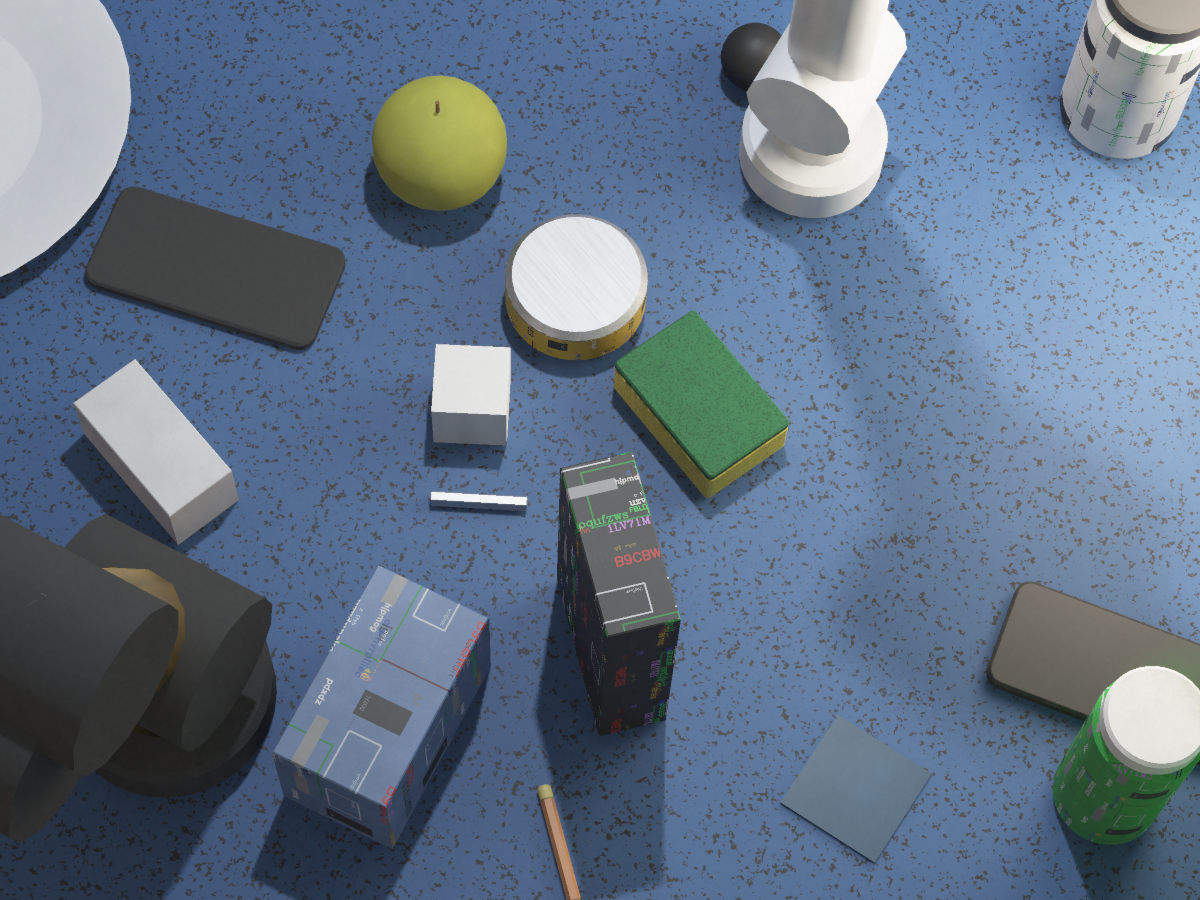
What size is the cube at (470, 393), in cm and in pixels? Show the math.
Real size ≈ 5.8 cm
Edges: (468, 443), (473, 346)
Size in pixels = √((473 − 468)² + (443 − 346)²) = 97 px
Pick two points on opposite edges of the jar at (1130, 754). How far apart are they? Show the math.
Real size ≈ 5.9 cm
Edges: (1085, 720), (1176, 789)
Size in pixels = √((1176 − 1085)² + (789 − 720)²) = 114 px
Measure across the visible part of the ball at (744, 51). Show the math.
Real size ≈ 4.0 cm
Edges: (728, 78), (762, 23)
Size in pixels = √((762 − 728)² + (78 − 23)²) = 65 px
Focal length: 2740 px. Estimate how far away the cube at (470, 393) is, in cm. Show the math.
Distance from the camera = focal length × real size ÷ size in pixels = 2740 × 5.8 ÷ 97 = 163.8 cm
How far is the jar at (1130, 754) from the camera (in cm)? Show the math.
Distance from the camera = focal length × real size ÷ size in pixels = 2740 × 5.9 ÷ 114 = 141.8 cm
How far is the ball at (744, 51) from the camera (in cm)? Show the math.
Distance from the camera = focal length × real size ÷ size in pixels = 2740 × 4.0 ÷ 65 = 168.6 cm
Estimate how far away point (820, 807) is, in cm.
153.6
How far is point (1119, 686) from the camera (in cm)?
142.1
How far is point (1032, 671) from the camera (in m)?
1.566
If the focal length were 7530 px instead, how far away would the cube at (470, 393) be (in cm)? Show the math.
Distance from the camera = focal length × real size ÷ size in pixels = 7530 × 5.8 ÷ 97 = 450.2 cm
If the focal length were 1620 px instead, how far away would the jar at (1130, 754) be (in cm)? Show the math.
Distance from the camera = focal length × real size ÷ size in pixels = 1620 × 5.9 ÷ 114 = 83.8 cm
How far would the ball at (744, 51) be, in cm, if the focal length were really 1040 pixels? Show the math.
Distance from the camera = focal length × real size ÷ size in pixels = 1040 × 4.0 ÷ 65 = 64.0 cm
